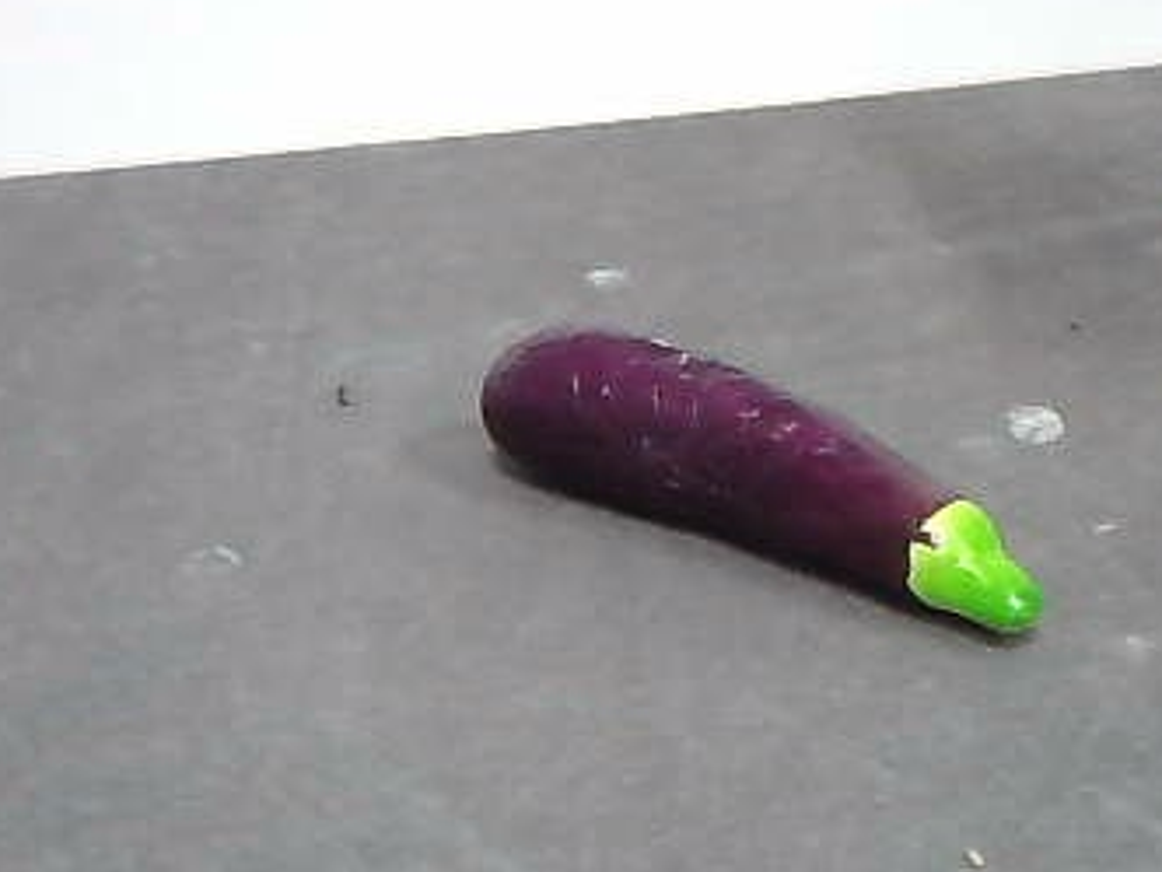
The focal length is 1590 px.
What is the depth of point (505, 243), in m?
0.600
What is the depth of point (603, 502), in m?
0.430
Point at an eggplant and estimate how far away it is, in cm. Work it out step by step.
Pixel: (645, 425)
Edge pixels: (745, 546), (794, 399)
Span in pixels = sqrt((794 - 745)^2 + (546 - 399)^2) = 155 px
Real span: about 3.8 cm
Depth = focal length * real span / span in pixels = 1590 * 3.8 / 155 = 39.0 cm
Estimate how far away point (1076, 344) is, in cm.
49.1
